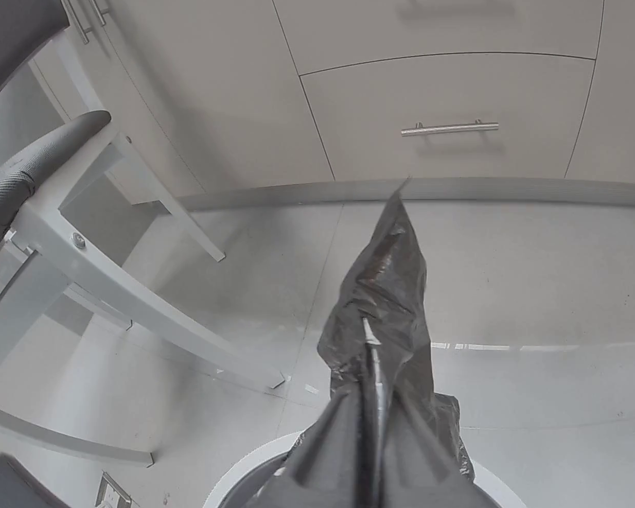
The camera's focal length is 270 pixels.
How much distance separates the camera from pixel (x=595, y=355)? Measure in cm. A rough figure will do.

26

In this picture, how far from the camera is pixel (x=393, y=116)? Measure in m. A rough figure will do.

0.38

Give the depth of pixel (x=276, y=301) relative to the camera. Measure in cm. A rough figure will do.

55

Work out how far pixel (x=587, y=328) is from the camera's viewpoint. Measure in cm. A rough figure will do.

29

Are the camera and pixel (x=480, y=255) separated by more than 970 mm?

no

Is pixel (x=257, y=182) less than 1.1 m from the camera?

yes

